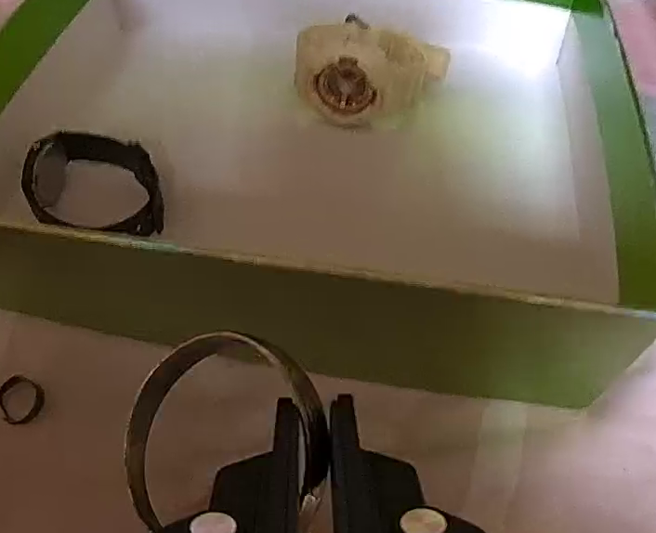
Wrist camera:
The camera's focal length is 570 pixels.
Does the surface at 646,531 or the surface at 186,35 sit farther from the camera? -> I'd go with the surface at 186,35.
How much distance lies between the surface at 125,369 and the surface at 628,122, point to point? Round it. -> They're about 21 cm apart.
Does the surface at 413,150 lie farther from the camera than the surface at 289,332? Reply YES or NO. -> YES
